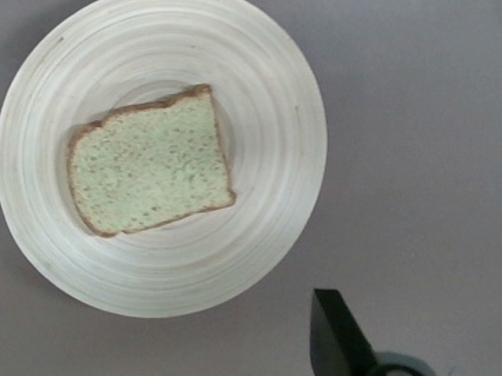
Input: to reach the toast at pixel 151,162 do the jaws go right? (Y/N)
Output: N
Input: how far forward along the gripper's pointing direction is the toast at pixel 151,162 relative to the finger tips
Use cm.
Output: Approx. 32.0cm.
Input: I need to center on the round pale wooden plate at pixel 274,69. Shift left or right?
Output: Right, I think.
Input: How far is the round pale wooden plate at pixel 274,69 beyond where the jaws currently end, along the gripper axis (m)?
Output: 0.349m ahead.
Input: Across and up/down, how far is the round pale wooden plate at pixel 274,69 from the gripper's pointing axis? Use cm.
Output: Move the gripper 9.2cm right and 7.7cm up.
